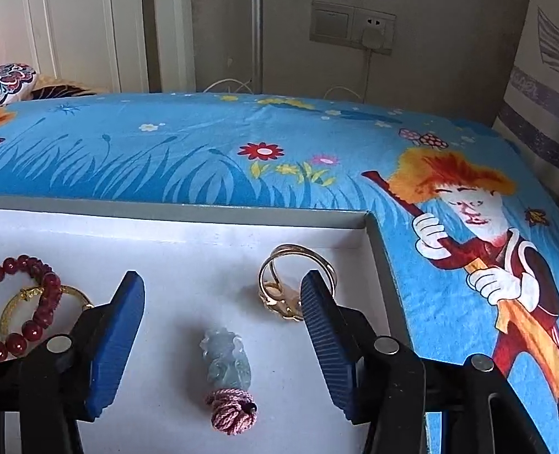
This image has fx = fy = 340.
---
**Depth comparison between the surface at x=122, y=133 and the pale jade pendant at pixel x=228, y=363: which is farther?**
Farther: the surface at x=122, y=133

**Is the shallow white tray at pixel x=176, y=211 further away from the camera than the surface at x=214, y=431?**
yes

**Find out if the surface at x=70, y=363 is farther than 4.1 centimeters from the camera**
yes

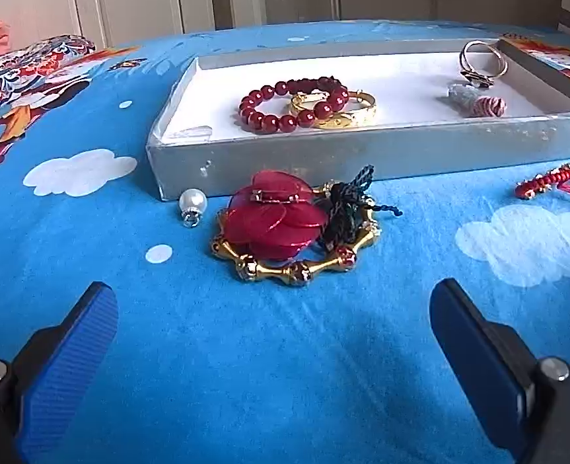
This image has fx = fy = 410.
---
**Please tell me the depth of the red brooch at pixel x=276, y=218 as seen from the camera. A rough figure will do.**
16 centimeters or so.

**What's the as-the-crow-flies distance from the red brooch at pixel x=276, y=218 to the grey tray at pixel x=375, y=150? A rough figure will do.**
approx 7 centimeters

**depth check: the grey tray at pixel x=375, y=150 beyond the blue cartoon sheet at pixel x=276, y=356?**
yes

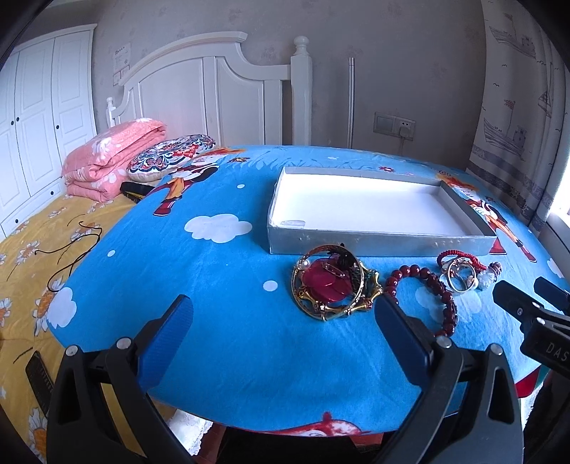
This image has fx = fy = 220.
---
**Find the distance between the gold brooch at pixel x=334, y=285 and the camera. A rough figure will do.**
16 centimeters.

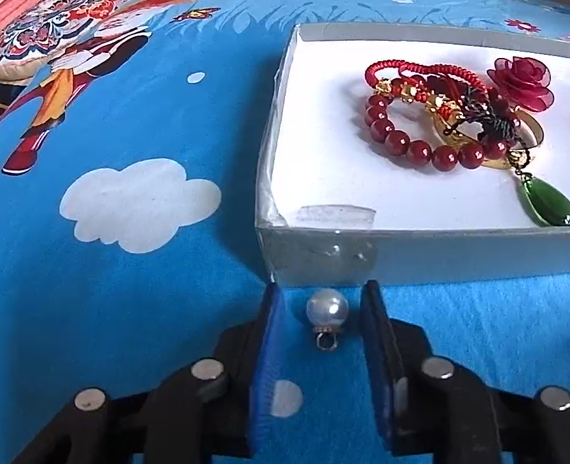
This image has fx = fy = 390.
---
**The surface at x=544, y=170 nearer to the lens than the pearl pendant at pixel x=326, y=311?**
no

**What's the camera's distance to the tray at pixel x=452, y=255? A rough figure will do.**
About 12 centimeters.

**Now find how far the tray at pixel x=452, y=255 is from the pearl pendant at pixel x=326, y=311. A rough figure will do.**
About 4 centimeters apart.

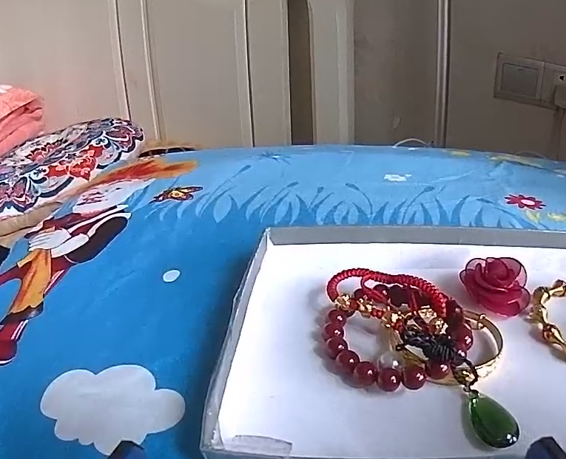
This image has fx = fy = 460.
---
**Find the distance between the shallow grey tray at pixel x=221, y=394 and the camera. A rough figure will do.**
Looks like 18 centimeters.

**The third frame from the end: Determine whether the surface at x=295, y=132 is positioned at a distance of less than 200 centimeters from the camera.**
yes

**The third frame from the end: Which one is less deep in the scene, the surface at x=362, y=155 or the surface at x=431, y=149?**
The surface at x=362, y=155 is closer to the camera.

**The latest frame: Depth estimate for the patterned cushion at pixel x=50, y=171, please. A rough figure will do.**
Close to 66 centimeters.

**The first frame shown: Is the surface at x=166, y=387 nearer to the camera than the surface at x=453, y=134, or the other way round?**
The surface at x=166, y=387, it seems.

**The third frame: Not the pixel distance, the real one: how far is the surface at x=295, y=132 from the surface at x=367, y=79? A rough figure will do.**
I get 38 centimeters.

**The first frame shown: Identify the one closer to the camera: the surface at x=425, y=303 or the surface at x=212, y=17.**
Pretty sure it's the surface at x=425, y=303.

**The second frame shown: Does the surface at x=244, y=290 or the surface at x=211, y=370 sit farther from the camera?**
The surface at x=244, y=290 is farther.

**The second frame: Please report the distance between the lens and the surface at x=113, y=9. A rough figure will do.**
It's 87 centimeters away.

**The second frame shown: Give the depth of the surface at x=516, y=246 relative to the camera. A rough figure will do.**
Approximately 16 centimeters.

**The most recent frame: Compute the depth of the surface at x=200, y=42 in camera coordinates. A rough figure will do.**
89 centimeters, roughly.

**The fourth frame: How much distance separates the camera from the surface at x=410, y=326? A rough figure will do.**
Somewhere near 9 centimeters.

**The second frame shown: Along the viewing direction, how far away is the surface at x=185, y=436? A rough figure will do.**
Looks like 11 centimeters.

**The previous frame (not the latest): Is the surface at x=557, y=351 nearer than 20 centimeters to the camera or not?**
yes

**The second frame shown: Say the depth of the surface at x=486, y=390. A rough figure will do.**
Close to 8 centimeters.

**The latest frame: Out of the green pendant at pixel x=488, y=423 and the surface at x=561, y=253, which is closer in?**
The nearer one is the green pendant at pixel x=488, y=423.

